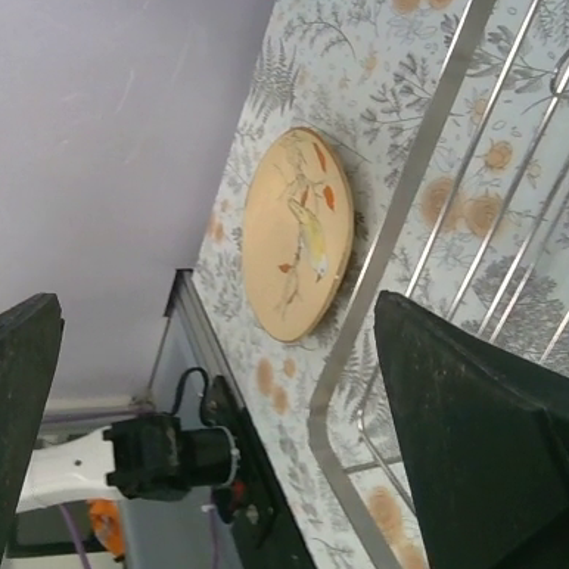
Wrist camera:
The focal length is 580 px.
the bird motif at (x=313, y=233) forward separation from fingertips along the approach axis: 268 mm
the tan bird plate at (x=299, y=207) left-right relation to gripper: right
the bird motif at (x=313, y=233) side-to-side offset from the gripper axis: right 85 mm
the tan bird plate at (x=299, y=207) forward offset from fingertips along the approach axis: 305 mm
